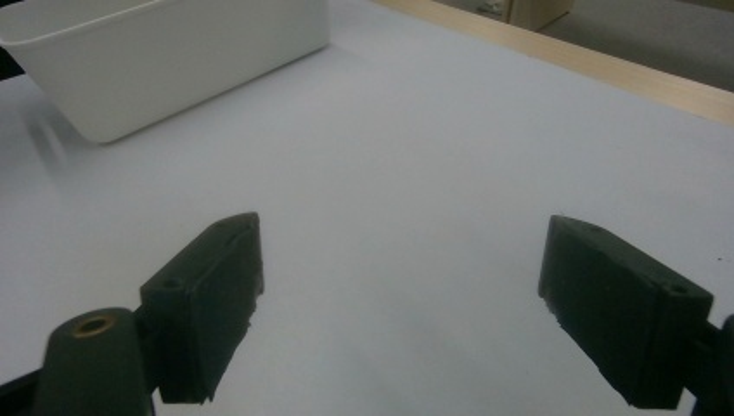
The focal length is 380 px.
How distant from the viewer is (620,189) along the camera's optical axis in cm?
24.7

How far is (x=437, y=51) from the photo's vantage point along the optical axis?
0.394 m

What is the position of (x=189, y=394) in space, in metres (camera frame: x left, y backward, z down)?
(0.031, -0.066, 0.033)

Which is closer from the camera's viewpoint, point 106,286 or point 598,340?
point 598,340

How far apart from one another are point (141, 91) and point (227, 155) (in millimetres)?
94

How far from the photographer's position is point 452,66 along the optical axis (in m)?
0.371

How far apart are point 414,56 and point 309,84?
0.373 feet

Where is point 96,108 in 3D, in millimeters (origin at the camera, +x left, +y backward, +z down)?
(217, -300, -80)

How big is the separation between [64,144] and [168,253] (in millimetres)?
184

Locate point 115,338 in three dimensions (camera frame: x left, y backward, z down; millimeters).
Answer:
(39, -58, 20)

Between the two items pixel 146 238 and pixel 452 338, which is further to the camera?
pixel 146 238

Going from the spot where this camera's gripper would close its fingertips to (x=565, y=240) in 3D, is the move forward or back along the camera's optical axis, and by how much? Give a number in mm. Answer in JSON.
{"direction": "back", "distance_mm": 26}

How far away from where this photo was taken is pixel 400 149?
29.4cm

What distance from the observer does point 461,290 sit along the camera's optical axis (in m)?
0.212

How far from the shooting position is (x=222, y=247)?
0.256 ft

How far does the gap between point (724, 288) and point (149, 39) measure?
0.415m

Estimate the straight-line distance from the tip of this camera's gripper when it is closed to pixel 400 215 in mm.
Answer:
139

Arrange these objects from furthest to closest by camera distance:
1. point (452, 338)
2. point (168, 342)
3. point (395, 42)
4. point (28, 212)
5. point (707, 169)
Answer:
point (395, 42), point (28, 212), point (707, 169), point (452, 338), point (168, 342)

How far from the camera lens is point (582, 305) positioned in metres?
0.081

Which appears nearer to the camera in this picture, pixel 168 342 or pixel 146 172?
pixel 168 342

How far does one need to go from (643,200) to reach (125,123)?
0.398 m

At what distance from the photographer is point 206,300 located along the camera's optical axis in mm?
68

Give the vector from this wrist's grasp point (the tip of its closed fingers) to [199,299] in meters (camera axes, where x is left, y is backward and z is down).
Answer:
(0.038, 0.047, 0.009)

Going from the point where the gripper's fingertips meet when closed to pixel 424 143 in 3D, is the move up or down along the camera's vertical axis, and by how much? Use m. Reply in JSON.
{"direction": "up", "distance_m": 0.057}

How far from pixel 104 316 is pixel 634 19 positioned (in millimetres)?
2459

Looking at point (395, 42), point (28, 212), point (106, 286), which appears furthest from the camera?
point (395, 42)

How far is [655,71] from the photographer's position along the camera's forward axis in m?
0.368
